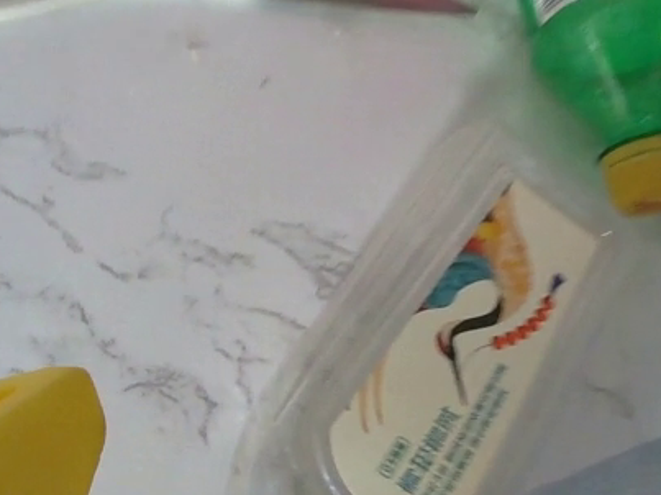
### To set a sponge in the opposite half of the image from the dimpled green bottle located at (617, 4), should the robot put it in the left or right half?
Left.

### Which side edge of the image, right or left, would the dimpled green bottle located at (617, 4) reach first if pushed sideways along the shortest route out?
Right.

